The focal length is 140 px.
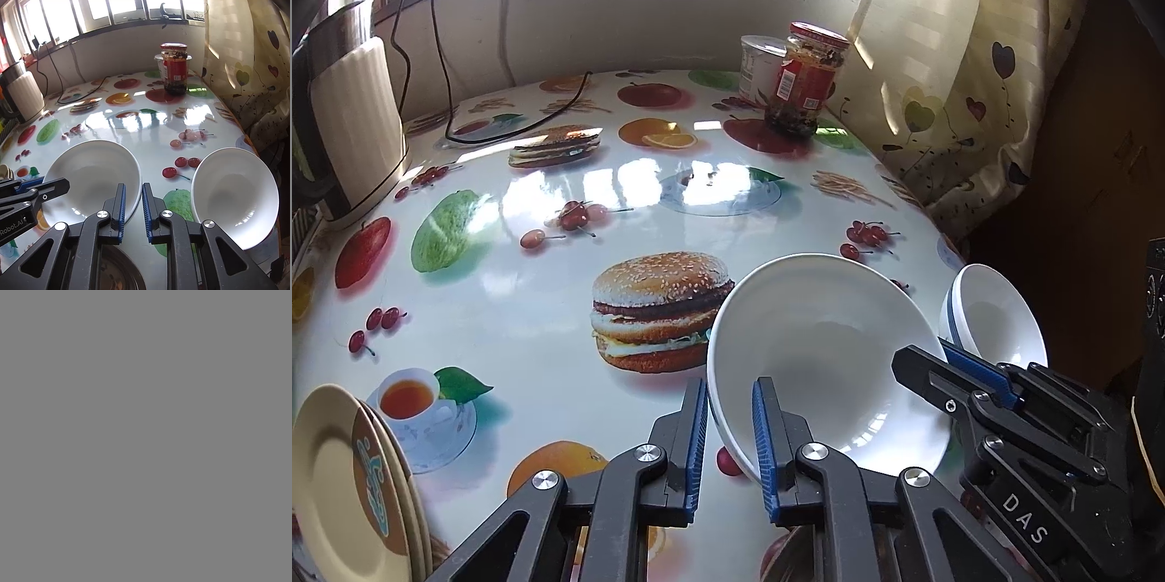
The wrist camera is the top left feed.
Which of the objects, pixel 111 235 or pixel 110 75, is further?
pixel 110 75

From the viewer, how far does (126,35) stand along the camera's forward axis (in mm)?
409

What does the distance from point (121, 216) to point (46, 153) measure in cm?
27.1

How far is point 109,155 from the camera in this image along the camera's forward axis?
0.151 metres

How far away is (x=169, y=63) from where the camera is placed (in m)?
0.285

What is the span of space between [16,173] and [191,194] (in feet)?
1.212

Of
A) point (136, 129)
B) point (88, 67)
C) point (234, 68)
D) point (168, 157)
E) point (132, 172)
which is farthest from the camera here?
point (88, 67)

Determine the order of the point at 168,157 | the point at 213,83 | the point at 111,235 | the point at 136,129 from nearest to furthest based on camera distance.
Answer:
the point at 111,235 < the point at 168,157 < the point at 136,129 < the point at 213,83

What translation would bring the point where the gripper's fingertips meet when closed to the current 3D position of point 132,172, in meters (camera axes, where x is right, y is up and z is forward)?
(-0.001, 0.016, 0.005)

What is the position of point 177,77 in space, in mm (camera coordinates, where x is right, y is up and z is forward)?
(85, 167, 307)

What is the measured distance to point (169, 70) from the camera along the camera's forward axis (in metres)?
0.297

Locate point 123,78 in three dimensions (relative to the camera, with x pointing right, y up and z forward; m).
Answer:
(-0.079, 0.258, 0.481)

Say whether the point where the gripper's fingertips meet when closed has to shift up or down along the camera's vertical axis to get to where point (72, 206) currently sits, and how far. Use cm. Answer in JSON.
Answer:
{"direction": "down", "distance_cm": 2.9}

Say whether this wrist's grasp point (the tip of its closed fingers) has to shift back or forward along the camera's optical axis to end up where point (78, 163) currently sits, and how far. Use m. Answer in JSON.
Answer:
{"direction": "forward", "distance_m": 0.026}

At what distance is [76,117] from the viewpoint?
0.328m

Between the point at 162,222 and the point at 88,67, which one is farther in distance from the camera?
the point at 88,67

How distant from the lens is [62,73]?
493mm

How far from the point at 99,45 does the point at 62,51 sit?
0.593 ft

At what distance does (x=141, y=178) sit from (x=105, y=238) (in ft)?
0.202

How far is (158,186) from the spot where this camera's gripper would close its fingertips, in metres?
0.066

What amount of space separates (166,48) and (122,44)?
0.928 ft

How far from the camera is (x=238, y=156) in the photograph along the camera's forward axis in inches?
5.28

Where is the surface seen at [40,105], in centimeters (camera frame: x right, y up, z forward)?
(-38.2, 15.5, 38.7)

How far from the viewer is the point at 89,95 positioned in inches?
16.35

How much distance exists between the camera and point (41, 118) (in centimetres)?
37.4

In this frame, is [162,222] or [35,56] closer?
[162,222]

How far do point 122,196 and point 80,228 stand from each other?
45 millimetres
